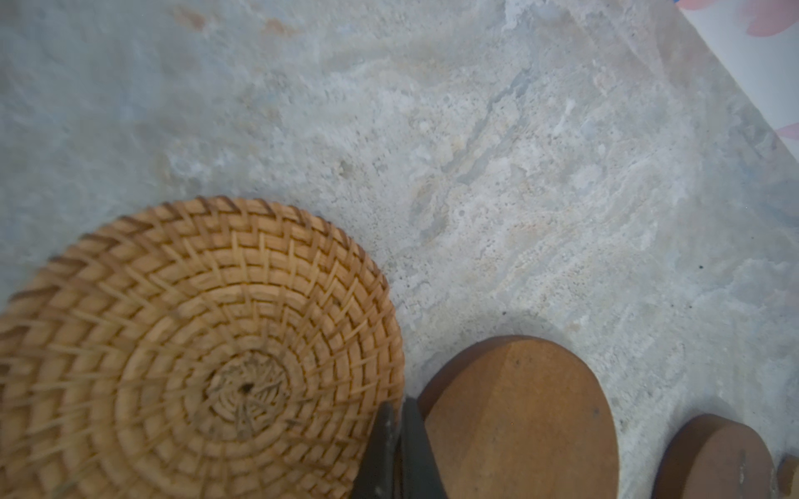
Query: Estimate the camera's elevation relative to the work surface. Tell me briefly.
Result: It's 99 millimetres up.
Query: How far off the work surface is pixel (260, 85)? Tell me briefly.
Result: It's 0 millimetres up.
